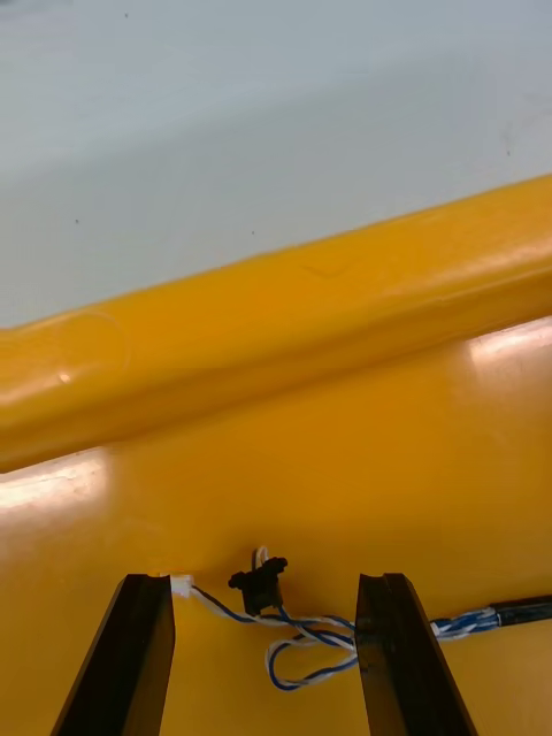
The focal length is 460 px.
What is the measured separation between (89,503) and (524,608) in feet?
0.41

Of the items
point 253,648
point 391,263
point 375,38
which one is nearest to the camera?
point 391,263

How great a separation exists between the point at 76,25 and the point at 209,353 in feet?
0.48

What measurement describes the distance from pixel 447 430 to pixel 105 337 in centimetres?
10.2

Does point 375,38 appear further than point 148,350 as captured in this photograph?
Yes

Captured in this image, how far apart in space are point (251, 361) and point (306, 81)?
11.9 cm

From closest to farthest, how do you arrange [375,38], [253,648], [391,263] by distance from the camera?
[391,263]
[253,648]
[375,38]

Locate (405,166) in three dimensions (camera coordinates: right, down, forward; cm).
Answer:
(4.4, -6.3, 14.2)

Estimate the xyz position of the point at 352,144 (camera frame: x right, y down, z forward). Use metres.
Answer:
(0.027, -0.071, 0.143)

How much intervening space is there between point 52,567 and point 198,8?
7.15 inches

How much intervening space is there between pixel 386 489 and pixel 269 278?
8.5cm

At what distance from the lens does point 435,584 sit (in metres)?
0.13

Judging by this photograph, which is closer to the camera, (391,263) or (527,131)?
(391,263)

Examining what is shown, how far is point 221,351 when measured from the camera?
0.07 m

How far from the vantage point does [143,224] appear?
14.2 cm

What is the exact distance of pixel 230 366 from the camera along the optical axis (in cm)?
7.1

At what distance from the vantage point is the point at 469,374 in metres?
0.13

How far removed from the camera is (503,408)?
13.1 centimetres

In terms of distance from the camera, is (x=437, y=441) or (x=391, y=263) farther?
(x=437, y=441)

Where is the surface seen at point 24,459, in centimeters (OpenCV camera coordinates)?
(-6.4, 2.4, 11.9)

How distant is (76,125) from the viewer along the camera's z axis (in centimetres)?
14.5

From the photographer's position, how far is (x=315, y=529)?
0.422 feet

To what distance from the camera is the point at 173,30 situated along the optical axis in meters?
0.15
